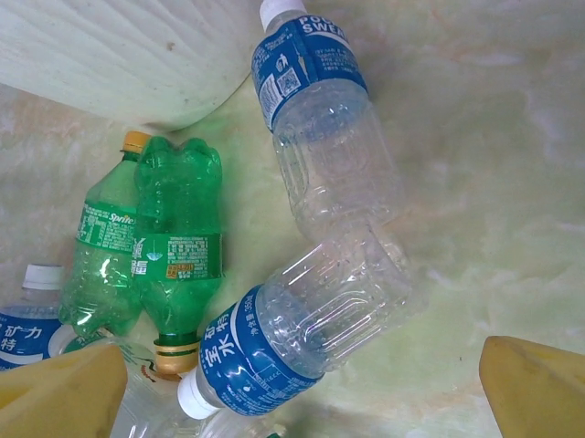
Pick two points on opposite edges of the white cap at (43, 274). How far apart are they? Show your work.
Real span ≈ 2.2 cm
Opposite edges: (43, 265), (43, 289)
Span in the image = 289 − 265 = 24 px
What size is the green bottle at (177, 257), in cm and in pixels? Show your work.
Real span ≈ 15.4 cm
Opposite edges: (177, 148), (177, 372)
Span in the image = 372 − 148 = 224 px
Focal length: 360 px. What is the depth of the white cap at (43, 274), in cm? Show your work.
Distance from the camera = focal length × real span ÷ span in the image = 360 × 2.2 ÷ 24 = 33.0 cm
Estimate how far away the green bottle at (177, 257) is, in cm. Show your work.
Distance from the camera = focal length × real span ÷ span in the image = 360 × 15.4 ÷ 224 = 24.8 cm
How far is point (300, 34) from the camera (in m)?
0.196
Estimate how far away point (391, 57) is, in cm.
23.3
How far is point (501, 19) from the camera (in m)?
0.205
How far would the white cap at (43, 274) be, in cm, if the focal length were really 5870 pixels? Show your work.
Distance from the camera = focal length × real span ÷ span in the image = 5870 × 2.2 ÷ 24 = 538.1 cm
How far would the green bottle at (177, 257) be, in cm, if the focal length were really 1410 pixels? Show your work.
Distance from the camera = focal length × real span ÷ span in the image = 1410 × 15.4 ÷ 224 = 96.9 cm
